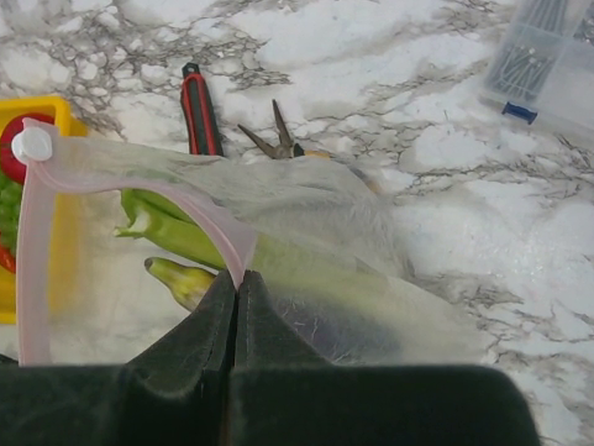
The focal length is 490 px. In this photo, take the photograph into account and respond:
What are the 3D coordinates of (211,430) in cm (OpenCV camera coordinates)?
(-1.0, 2.4, 5.5)

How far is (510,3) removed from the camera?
47.4 centimetres

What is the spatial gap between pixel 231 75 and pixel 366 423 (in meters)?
0.532

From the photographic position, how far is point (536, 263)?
1.458ft

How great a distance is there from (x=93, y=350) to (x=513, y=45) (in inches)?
20.58

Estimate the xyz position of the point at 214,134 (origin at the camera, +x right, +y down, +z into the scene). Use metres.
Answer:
(-0.088, -0.094, 0.510)

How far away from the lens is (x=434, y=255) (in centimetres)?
46.3

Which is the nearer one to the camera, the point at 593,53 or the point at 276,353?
the point at 276,353

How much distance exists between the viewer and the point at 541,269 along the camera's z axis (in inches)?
17.43

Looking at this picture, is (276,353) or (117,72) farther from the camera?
(117,72)

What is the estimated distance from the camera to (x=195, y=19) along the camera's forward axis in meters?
0.546

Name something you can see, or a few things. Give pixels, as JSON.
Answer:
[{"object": "yellow-green fruit", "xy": [179, 281]}, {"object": "pinkish zipper", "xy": [38, 240]}]

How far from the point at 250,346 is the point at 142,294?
1.536 feet

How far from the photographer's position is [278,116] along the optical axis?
1.664 ft

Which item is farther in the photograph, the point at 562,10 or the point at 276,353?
the point at 562,10

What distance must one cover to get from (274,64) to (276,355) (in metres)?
0.477

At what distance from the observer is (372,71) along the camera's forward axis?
49.5cm

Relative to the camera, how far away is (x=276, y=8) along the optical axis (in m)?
0.526
